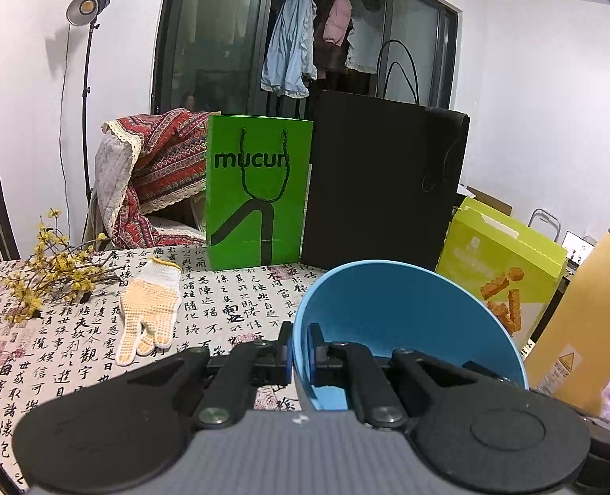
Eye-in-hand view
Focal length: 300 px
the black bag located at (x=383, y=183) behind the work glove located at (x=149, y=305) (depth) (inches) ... 4.0
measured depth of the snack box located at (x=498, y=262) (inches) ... 15.7
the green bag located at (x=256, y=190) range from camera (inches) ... 19.9
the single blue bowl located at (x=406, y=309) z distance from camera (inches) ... 8.3
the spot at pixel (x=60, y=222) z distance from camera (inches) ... 53.6
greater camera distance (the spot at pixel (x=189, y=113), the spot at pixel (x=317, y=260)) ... spot at pixel (x=189, y=113)
